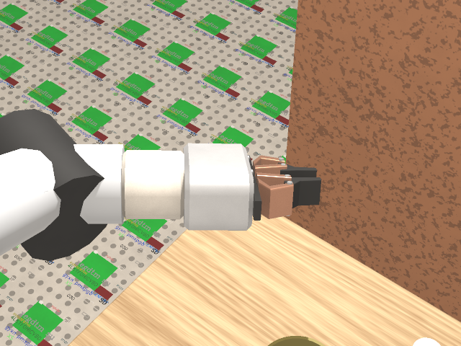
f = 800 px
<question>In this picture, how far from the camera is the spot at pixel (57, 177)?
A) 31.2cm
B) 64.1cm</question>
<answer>B)</answer>
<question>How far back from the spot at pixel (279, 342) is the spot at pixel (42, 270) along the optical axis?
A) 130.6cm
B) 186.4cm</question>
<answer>A)</answer>
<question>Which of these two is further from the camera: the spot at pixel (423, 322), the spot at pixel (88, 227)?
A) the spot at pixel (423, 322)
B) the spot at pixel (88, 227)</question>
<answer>A)</answer>
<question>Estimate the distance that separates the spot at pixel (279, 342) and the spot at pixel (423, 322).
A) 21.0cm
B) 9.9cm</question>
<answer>A)</answer>
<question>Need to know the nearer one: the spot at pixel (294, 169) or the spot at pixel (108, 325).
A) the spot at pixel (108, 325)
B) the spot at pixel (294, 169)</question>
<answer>B)</answer>
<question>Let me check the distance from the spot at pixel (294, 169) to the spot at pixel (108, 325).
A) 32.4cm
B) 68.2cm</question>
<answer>A)</answer>
